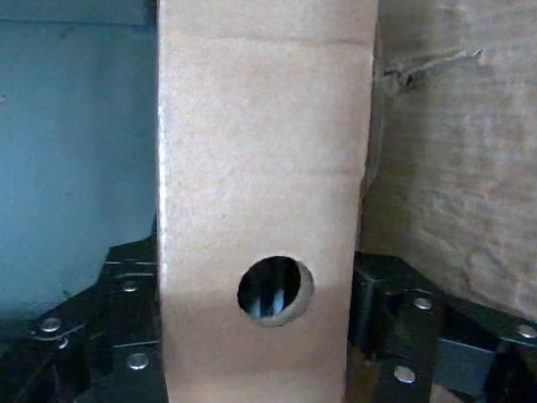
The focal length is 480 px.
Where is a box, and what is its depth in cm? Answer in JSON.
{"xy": [266, 205], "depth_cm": 12.2}
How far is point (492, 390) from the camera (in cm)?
10.3
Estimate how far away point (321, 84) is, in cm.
11.8
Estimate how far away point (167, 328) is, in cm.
12.3
